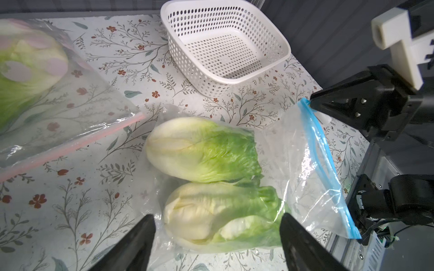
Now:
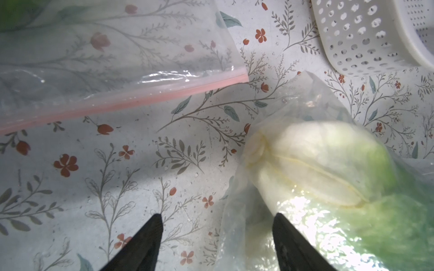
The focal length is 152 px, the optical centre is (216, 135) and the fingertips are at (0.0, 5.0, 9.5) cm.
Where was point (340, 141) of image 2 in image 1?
[184, 126]
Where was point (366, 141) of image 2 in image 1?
[199, 122]
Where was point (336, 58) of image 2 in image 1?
[202, 91]
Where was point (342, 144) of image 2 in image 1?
[184, 126]
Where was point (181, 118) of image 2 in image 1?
[114, 151]
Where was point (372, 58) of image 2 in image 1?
[212, 86]
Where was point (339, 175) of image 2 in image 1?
[180, 138]
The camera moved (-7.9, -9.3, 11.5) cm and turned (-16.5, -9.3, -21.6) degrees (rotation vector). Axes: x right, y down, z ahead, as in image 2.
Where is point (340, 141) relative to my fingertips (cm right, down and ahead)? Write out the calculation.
Match in image 1: (184, 126)
Lens distortion: small
With the camera's turn undone = (184, 126) rotated by (16.5, 9.3, 21.6) degrees = (222, 74)
Parallax in x = 222 − 340 = -118 px
Pixels from centre = 222 − 216 = 6 px
Depth = (focal length × move right − pixels from centre × move ahead) / parallax = (152 × (-7.9) − 6 × 11.5) / (-118) = (-1200.8 − 69) / (-118) = -1269.8 / (-118) = 10.8 cm
Right of the camera = (x − centre x) × depth / focal length = (340 − 216) × 10.8 / 152 = 8.8 cm
Down from the camera = (y − centre y) × depth / focal length = (141 − 135) × 10.8 / 152 = 0.4 cm
From the fingertips = (right, down, depth) − fingertips = (8.8, 0.4, 10.8) − (0.0, 5.0, 9.5) = (8.8, -4.6, 1.3) cm
Between the fingers? no
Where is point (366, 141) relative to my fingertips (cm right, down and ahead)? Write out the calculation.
Match in image 1: (199, 122)
Lens distortion: small
With the camera's turn undone = (199, 122) rotated by (16.5, 9.3, 21.6) degrees = (238, 75)
Parallax in x = 238 − 366 = -128 px
Pixels from centre = 238 − 216 = 22 px
Depth = (focal length × move right − pixels from centre × move ahead) / parallax = (152 × (-7.9) − 22 × 11.5) / (-128) = (-1200.8 − 253) / (-128) = -1453.8 / (-128) = 11.4 cm
Right of the camera = (x − centre x) × depth / focal length = (366 − 216) × 11.4 / 152 = 11.2 cm
Down from the camera = (y − centre y) × depth / focal length = (141 − 135) × 11.4 / 152 = 0.5 cm
From the fingertips = (right, down, depth) − fingertips = (11.2, 0.5, 11.4) − (0.0, 5.0, 9.5) = (11.2, -4.5, 1.9) cm
Between the fingers? no
